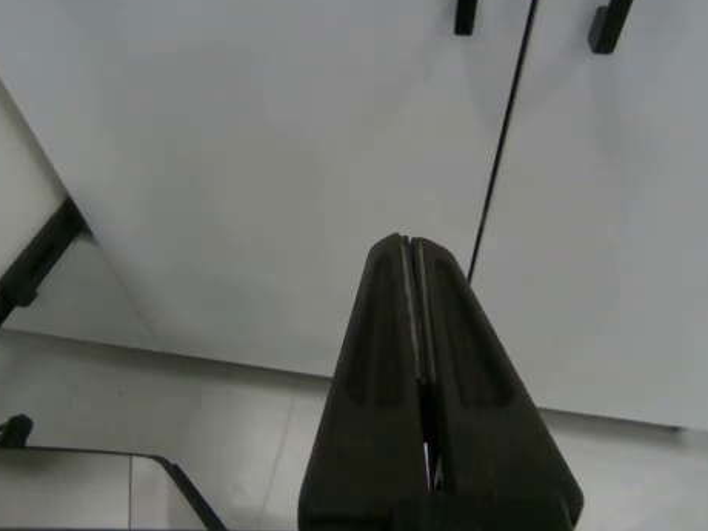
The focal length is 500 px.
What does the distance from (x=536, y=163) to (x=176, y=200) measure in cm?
32.1

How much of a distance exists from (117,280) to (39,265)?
0.112 m

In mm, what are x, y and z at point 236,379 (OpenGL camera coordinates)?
(-177, -175, -775)

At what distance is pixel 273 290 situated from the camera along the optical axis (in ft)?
1.869

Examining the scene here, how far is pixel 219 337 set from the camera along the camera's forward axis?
66.6 centimetres

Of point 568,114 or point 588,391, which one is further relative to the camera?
point 588,391

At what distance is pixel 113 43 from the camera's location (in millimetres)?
362

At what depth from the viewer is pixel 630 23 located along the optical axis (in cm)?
30.1

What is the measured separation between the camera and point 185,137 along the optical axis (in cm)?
41.9

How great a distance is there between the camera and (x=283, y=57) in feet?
1.157

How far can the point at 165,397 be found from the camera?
2.490 feet

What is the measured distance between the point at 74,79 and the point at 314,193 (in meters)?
0.202

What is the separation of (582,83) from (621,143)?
0.062 metres

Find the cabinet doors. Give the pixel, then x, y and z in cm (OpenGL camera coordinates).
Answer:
(342,160), at (-0.8, 8.5, -41.5)

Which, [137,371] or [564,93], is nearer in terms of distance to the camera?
[564,93]

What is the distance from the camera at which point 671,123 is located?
348 mm

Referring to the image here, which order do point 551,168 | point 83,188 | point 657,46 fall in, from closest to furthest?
point 657,46 < point 551,168 < point 83,188

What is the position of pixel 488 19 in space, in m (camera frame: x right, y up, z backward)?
(0.085, 0.154, -0.312)
